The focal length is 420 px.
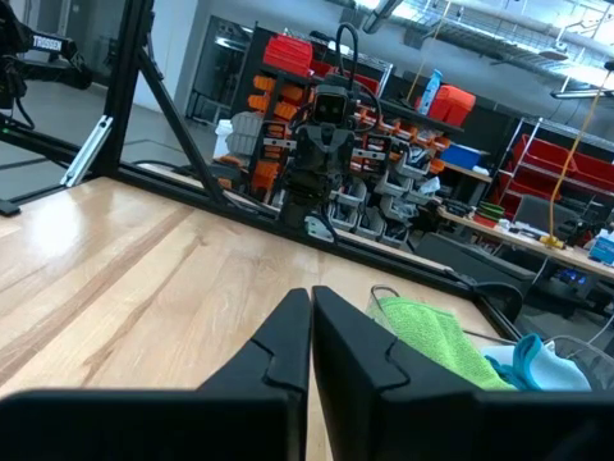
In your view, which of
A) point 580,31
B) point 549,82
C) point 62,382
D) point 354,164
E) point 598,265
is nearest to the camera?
point 62,382

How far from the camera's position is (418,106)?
7.702 feet

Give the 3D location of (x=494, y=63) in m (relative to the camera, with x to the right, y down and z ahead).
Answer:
(2.047, -1.840, 4.758)

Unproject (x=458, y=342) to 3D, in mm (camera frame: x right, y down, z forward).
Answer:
(125, 93, 357)

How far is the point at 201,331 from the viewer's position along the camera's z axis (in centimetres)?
40.7

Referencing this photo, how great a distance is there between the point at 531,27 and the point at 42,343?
16.912 ft

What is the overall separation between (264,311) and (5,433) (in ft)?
1.511

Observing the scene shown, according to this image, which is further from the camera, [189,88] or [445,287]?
[189,88]

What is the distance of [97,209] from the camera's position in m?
0.583

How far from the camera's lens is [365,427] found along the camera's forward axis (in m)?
0.065

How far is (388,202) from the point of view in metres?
2.411

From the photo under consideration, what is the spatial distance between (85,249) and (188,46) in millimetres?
4838

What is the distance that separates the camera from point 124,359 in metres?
0.330

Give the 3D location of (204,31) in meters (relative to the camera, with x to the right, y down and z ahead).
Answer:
(-1.184, -2.277, 4.637)

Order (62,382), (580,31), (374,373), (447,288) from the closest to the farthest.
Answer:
(374,373)
(62,382)
(447,288)
(580,31)

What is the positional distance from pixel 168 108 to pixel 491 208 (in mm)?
2279

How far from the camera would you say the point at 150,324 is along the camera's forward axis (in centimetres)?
38.5

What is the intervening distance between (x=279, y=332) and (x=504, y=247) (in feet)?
8.729

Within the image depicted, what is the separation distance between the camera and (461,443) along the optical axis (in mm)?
40

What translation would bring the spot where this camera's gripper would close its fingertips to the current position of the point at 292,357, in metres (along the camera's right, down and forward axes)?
(-0.002, 0.002, -0.042)

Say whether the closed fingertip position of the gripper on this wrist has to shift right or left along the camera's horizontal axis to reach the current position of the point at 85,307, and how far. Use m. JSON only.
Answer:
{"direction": "left", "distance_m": 0.209}

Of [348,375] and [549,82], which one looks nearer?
[348,375]

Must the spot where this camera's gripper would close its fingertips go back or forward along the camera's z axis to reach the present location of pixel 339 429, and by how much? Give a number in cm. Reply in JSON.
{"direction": "back", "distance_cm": 3.0}

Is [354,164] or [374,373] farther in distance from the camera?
[354,164]

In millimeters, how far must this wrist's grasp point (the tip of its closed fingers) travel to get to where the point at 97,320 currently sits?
323

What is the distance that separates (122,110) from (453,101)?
196.6cm

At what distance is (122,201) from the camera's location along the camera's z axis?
2.112 ft
